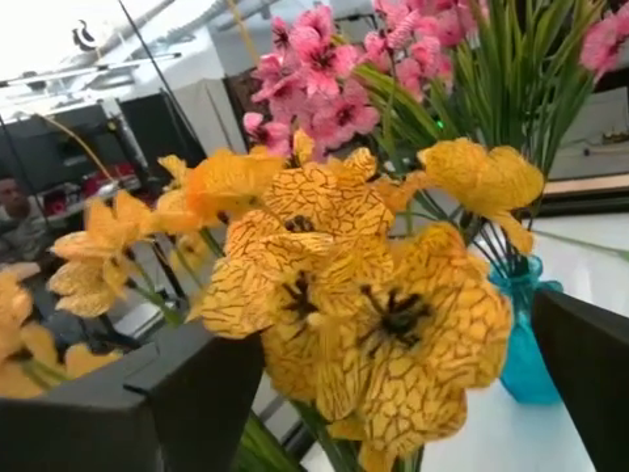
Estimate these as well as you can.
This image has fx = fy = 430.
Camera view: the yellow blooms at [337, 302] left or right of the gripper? left
